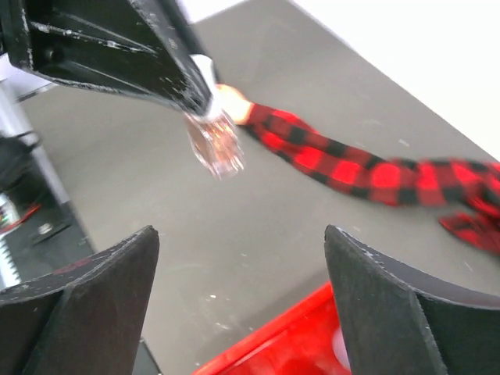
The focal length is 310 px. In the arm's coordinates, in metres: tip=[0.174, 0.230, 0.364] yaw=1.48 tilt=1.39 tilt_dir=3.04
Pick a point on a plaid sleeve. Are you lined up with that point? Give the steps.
Plaid sleeve: at (346, 168)
Where the gripper would land if lowered straight down: (238, 319)
Offset right in the image ≈ 0.188 m
Offset up in the image ≈ 0.242 m
Image right, in the arm's axes = (cos(yaw), sin(yaw)) = (cos(1.48), sin(1.48)) = (0.091, 0.996)
Image up, in the arm's axes = (-sin(yaw), cos(yaw)) = (-0.996, 0.091)
Move = offset right × image right + offset up × image up = 0.188 × (0.091, 0.996) + 0.242 × (-0.996, 0.091) = (-0.224, 0.209) m
New position = tip + move = (0.174, 0.230) + (-0.224, 0.209) = (-0.050, 0.439) m
Distance to move = √((-0.224)² + 0.209²) = 0.306 m
Lined up (within 0.02 m)? 0.306 ≥ 0.02, so no
